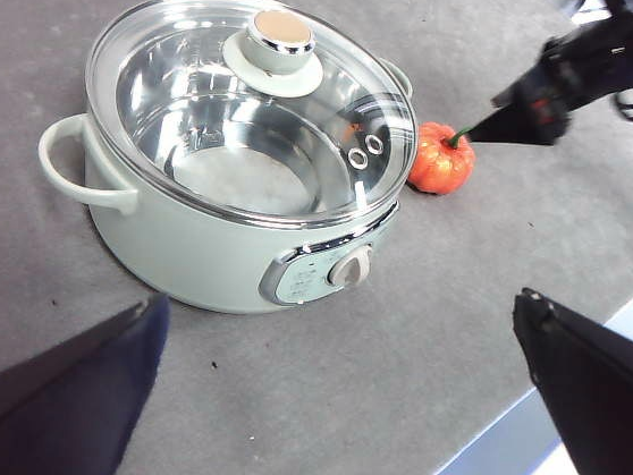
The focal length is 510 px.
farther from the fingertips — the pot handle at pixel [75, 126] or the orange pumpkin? the orange pumpkin
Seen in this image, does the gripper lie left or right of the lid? right
